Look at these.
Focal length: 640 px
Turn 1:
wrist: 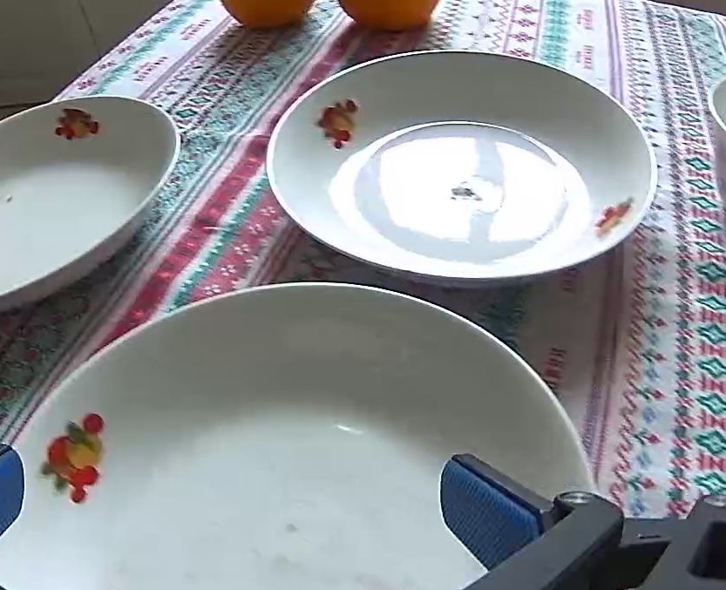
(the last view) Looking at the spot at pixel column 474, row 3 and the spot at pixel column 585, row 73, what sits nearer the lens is the spot at pixel column 585, row 73.
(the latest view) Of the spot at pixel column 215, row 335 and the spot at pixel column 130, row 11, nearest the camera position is the spot at pixel column 215, row 335.
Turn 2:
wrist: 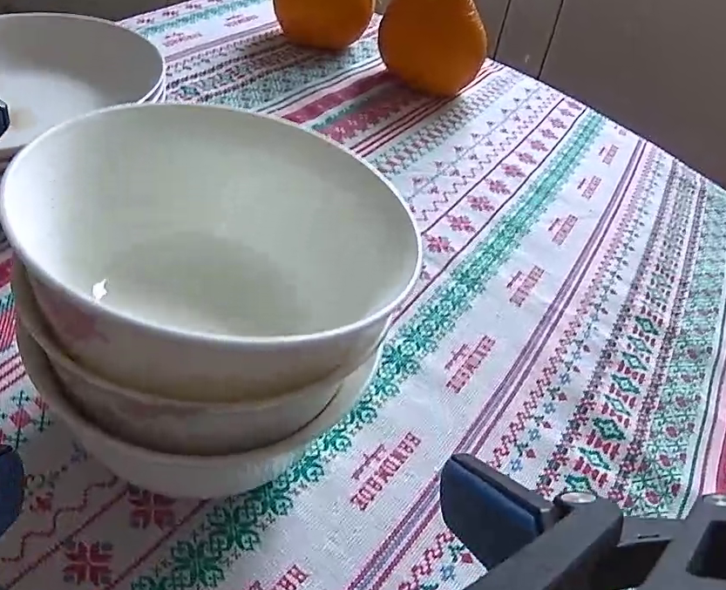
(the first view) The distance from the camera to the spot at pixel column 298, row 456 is 22cm.
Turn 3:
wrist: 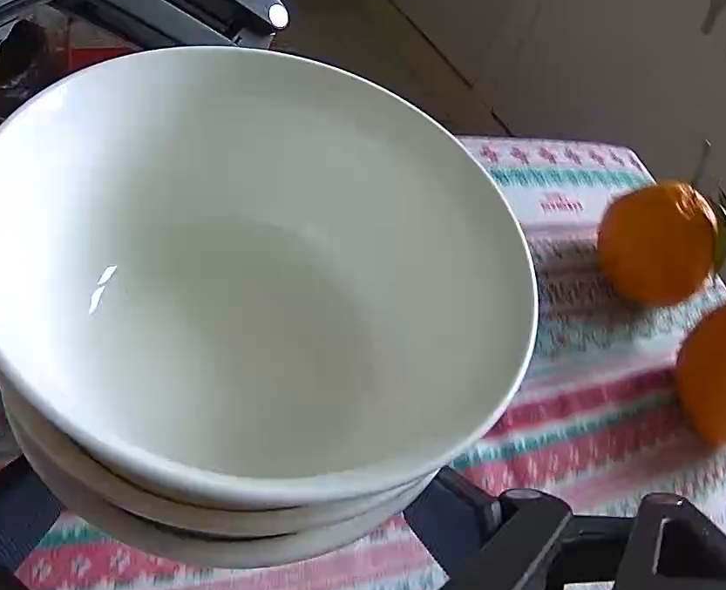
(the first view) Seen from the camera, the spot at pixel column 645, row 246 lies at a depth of 28cm.
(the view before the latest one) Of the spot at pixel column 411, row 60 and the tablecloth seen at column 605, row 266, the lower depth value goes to the tablecloth seen at column 605, row 266.
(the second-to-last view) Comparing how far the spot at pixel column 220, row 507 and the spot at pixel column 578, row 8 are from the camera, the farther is the spot at pixel column 578, row 8.
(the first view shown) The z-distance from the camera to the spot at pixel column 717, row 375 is 23cm.
